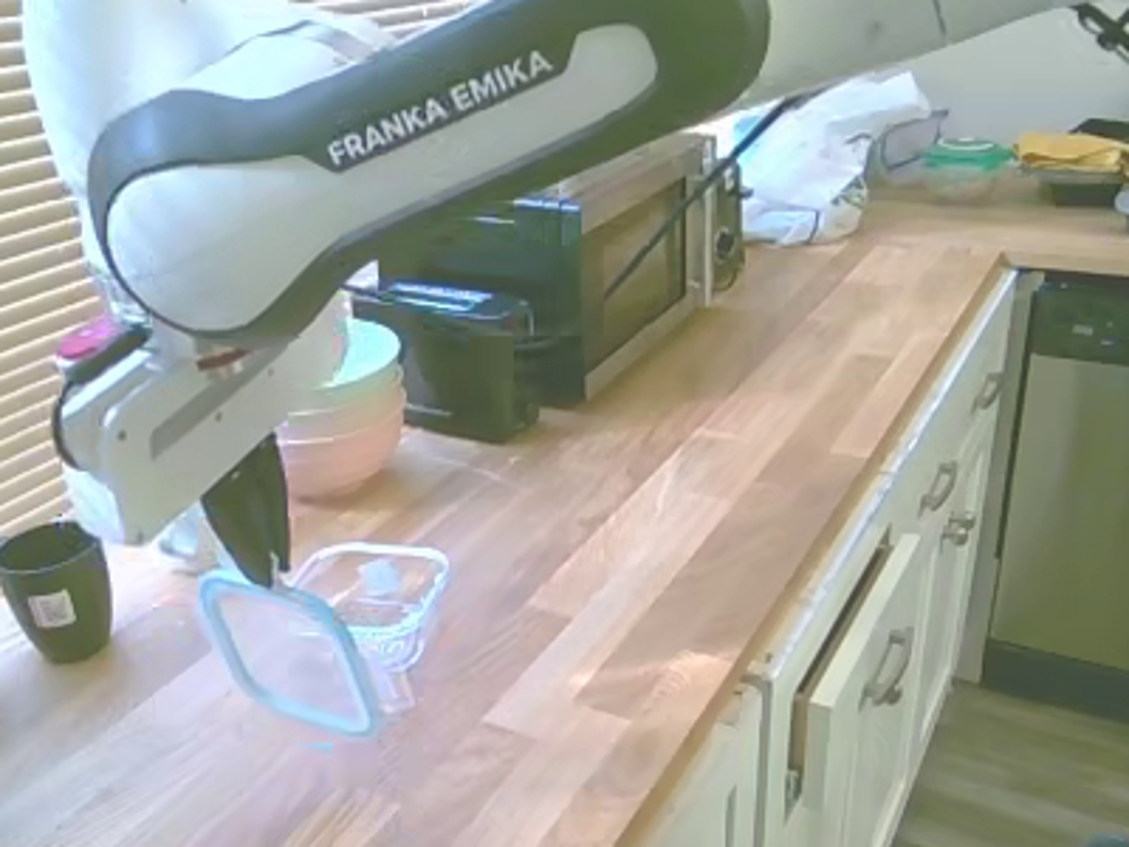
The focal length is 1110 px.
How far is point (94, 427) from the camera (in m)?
0.516
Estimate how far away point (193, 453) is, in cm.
57.0
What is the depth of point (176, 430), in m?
0.559
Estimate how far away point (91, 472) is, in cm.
52.5
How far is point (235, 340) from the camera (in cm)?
41.9
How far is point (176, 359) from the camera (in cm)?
54.2
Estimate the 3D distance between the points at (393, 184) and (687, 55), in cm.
10.5
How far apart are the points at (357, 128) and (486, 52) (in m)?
0.050
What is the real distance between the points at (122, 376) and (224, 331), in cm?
14.3
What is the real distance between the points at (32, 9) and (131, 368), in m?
0.162
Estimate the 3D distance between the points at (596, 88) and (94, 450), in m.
0.298
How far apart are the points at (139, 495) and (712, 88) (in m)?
0.337
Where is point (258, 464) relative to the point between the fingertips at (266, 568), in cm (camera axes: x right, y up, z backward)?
0.6, 6.3, 4.9
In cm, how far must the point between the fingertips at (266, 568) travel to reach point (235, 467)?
9.1
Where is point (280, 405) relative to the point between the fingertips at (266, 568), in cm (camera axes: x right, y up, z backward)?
2.0, 9.7, 5.4
